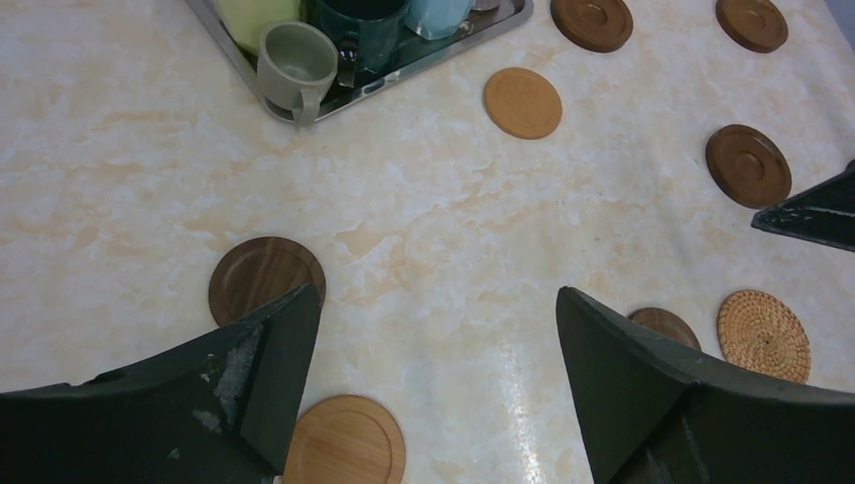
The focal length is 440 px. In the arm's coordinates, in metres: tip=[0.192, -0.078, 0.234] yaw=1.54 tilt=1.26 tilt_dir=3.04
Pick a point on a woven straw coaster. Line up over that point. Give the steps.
Woven straw coaster: pixel (764, 343)
Going straight down, the gripper lands at: (375, 366)
Error right in the picture ≈ 0.391 m
Error up in the picture ≈ 0.031 m
Picture right, in the arm's axes = (cos(yaw), sin(yaw)) = (cos(1.54), sin(1.54)) = (0.031, 1.000)
Picture up, in the arm's axes = (-sin(yaw), cos(yaw)) = (-1.000, 0.031)
Move = error right · picture right + error up · picture up = 0.391 · (0.031, 1.000) + 0.031 · (-1.000, 0.031) = (-0.019, 0.392) m
New position = tip + move = (0.192, -0.078) + (-0.019, 0.392) = (0.173, 0.314) m
Length of the move = √((-0.019)² + 0.392²) = 0.392 m
Already lined up (within 0.02 m)? 0.392 ≥ 0.02, so no
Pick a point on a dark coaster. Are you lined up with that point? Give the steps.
Dark coaster: pixel (268, 266)
Going straight down, the gripper lands at: (375, 366)
Error right in the picture ≈ -0.092 m
Error up in the picture ≈ 0.075 m
Picture right, in the arm's axes = (cos(yaw), sin(yaw)) = (cos(1.54), sin(1.54)) = (0.031, 1.000)
Picture up, in the arm's axes = (-sin(yaw), cos(yaw)) = (-1.000, 0.031)
Move = error right · picture right + error up · picture up = -0.092 · (0.031, 1.000) + 0.075 · (-1.000, 0.031) = (-0.078, -0.090) m
New position = tip + move = (0.192, -0.078) + (-0.078, -0.090) = (0.114, -0.168) m
Length of the move = √((-0.078)² + (-0.090)²) = 0.119 m
Lined up (within 0.02 m)? 0.119 ≥ 0.02, so no
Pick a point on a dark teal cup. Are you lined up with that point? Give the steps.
Dark teal cup: pixel (360, 24)
Going straight down, the gripper lands at: (375, 366)
Error right in the picture ≈ -0.035 m
Error up in the picture ≈ 0.266 m
Picture right, in the arm's axes = (cos(yaw), sin(yaw)) = (cos(1.54), sin(1.54)) = (0.031, 1.000)
Picture up, in the arm's axes = (-sin(yaw), cos(yaw)) = (-1.000, 0.031)
Move = error right · picture right + error up · picture up = -0.035 · (0.031, 1.000) + 0.266 · (-1.000, 0.031) = (-0.267, -0.027) m
New position = tip + move = (0.192, -0.078) + (-0.267, -0.027) = (-0.075, -0.105) m
Length of the move = √((-0.267)² + (-0.027)²) = 0.268 m
Lined up (within 0.02 m)? 0.268 ≥ 0.02, so no
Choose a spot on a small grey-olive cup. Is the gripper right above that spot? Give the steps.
Small grey-olive cup: pixel (297, 55)
Going straight down, the gripper lands at: (375, 366)
Error right in the picture ≈ -0.089 m
Error up in the picture ≈ 0.264 m
Picture right, in the arm's axes = (cos(yaw), sin(yaw)) = (cos(1.54), sin(1.54)) = (0.031, 1.000)
Picture up, in the arm's axes = (-sin(yaw), cos(yaw)) = (-1.000, 0.031)
Move = error right · picture right + error up · picture up = -0.089 · (0.031, 1.000) + 0.264 · (-1.000, 0.031) = (-0.267, -0.081) m
New position = tip + move = (0.192, -0.078) + (-0.267, -0.081) = (-0.075, -0.159) m
Length of the move = √((-0.267)² + (-0.081)²) = 0.279 m
Lined up (within 0.02 m)? 0.279 ≥ 0.02, so no
